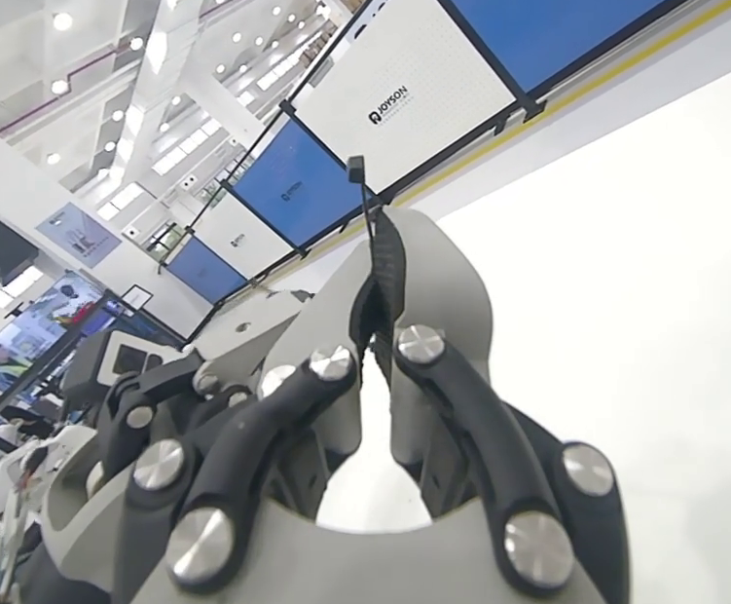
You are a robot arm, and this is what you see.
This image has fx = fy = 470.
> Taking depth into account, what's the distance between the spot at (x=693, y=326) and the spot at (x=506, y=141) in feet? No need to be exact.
roughly 7 feet
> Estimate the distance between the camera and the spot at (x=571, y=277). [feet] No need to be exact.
roughly 1 foot
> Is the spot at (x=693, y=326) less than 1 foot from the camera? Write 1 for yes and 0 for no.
1
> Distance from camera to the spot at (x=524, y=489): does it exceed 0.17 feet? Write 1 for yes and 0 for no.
1
